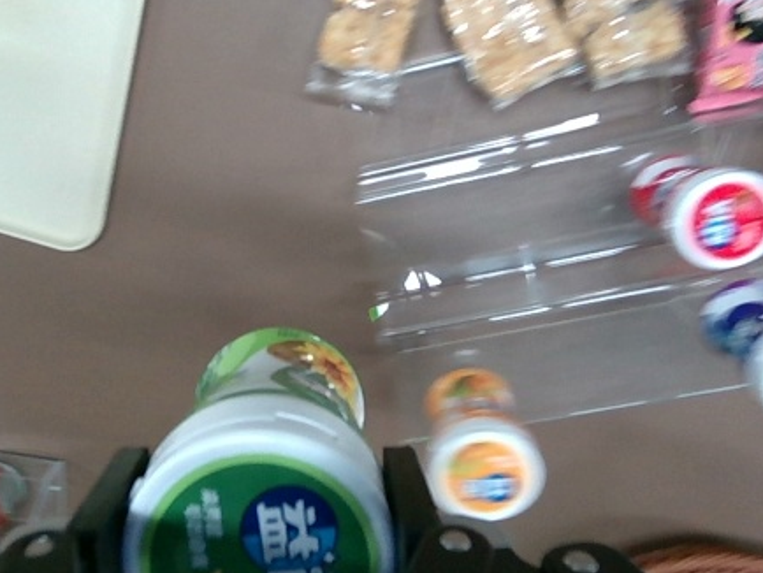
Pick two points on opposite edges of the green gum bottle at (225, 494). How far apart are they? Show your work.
Real span: about 4.8 cm
Opposite edges: (130, 494), (384, 494)
Span in pixels = 384 - 130 = 254 px
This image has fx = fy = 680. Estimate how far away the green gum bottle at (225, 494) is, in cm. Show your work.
Distance = focal length * real span / span in pixels = 680 * 4.8 / 254 = 12.9 cm
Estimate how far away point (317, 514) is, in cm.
12.6
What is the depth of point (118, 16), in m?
0.55
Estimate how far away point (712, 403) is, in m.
0.57
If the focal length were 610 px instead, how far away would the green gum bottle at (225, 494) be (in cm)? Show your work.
Distance = focal length * real span / span in pixels = 610 * 4.8 / 254 = 11.5 cm
